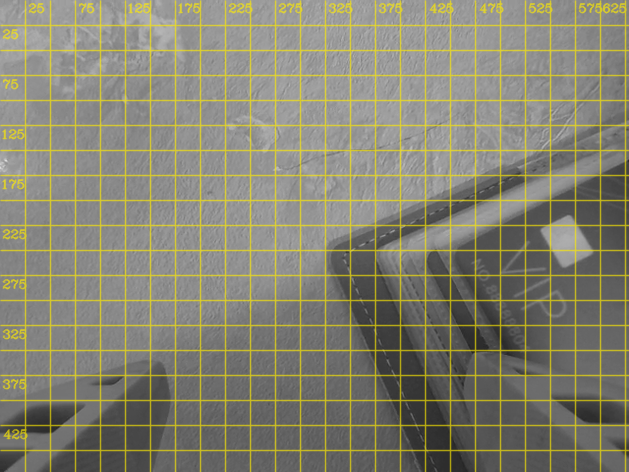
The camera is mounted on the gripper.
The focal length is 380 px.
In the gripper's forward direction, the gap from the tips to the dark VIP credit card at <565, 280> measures 0.3 in.
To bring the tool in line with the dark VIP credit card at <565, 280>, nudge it right.
